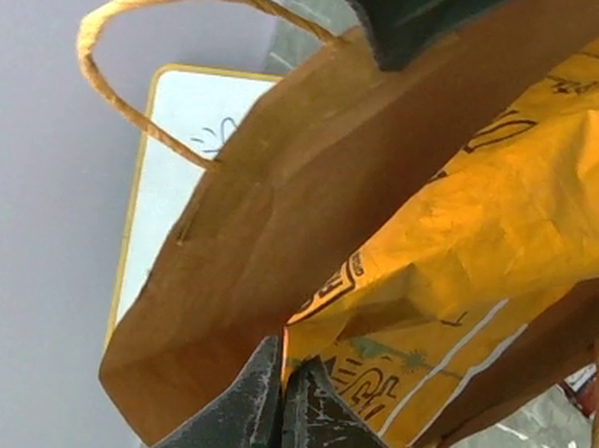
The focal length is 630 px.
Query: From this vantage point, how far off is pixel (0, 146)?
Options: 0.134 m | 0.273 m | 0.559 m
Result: 0.559 m
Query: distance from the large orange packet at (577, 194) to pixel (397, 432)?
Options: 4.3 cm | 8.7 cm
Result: 8.7 cm
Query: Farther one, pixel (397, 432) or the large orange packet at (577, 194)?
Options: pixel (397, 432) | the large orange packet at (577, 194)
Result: pixel (397, 432)
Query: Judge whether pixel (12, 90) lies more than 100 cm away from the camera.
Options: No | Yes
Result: No
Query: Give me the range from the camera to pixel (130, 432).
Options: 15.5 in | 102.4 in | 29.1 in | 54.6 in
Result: 29.1 in
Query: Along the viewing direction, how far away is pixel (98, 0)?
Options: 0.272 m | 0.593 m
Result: 0.593 m
